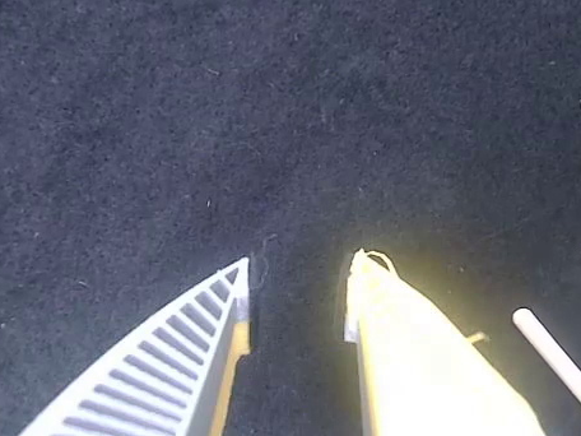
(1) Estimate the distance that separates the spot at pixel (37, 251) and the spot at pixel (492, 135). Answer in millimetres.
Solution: That's roughly 128 mm.
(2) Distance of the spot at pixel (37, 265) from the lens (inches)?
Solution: The spot at pixel (37, 265) sits about 6.0 in away.
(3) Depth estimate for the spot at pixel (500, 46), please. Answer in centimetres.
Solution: Roughly 16.5 cm from the viewpoint.
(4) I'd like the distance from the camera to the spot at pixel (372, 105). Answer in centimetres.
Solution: Somewhere near 16.1 cm.
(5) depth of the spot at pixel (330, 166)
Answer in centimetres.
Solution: 15.9 cm from the camera.
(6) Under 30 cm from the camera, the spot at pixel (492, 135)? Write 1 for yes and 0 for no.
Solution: 1
